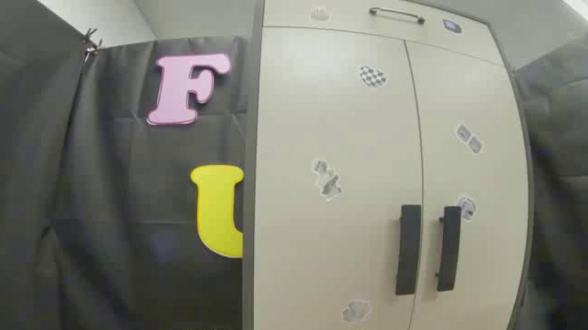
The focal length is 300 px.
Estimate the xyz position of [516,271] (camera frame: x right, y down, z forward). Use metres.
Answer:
(0.451, 0.216, 0.418)

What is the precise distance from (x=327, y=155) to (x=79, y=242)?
0.82 m

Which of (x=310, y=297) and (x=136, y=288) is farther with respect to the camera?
(x=136, y=288)

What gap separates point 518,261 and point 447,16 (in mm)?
607

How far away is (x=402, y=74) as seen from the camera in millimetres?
467

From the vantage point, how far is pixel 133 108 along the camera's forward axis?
0.89 m

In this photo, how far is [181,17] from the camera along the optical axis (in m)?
2.04

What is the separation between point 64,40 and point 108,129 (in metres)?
0.48

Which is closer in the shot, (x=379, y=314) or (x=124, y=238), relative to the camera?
(x=379, y=314)

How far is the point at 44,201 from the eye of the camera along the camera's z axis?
64.5 centimetres

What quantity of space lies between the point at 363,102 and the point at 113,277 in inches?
34.99

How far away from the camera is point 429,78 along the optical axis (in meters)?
0.47

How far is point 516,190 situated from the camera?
1.465 feet

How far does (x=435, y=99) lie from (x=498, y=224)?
0.28 metres

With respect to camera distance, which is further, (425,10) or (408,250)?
(425,10)

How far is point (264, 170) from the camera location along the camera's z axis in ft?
1.36

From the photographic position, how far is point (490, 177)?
17.56 inches

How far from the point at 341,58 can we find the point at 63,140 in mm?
910

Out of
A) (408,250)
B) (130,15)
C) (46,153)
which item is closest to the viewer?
(408,250)

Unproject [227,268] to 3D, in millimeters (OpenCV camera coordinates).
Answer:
(-197, 350, 804)

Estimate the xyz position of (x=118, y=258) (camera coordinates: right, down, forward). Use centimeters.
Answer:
(-54.9, 31.8, 74.6)

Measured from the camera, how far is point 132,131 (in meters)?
0.87

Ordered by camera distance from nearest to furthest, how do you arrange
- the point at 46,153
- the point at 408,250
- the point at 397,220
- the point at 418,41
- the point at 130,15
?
1. the point at 408,250
2. the point at 397,220
3. the point at 418,41
4. the point at 46,153
5. the point at 130,15
